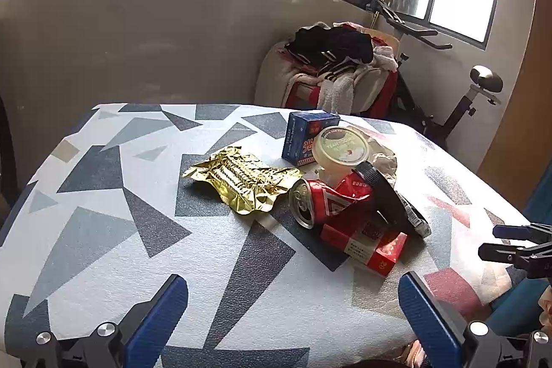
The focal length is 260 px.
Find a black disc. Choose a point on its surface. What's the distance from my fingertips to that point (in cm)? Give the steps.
Where the fingertips would meet: at (290, 267), depth: about 13.1 cm
Black disc: at (382, 198), depth: about 26.6 cm
Forward = object depth - fingertip depth = 26.6 - 13.1 = 13.5 cm
Right of the fingertips: about 9.7 cm
Down from the fingertips: about -3.6 cm
Total distance = sqrt(forward^2 + right^2 + down^2) = sqrt(13.5^2 + 9.7^2 + (-3.6)^2) = 17.0 cm
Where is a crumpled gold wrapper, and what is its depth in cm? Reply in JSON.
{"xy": [242, 183], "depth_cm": 31.0}
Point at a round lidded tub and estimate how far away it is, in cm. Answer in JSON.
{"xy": [340, 149], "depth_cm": 36.3}
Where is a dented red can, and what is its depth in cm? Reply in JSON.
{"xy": [327, 202], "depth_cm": 25.6}
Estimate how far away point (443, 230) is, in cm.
34.2
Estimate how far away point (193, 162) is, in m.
0.368
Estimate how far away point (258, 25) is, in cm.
109.7
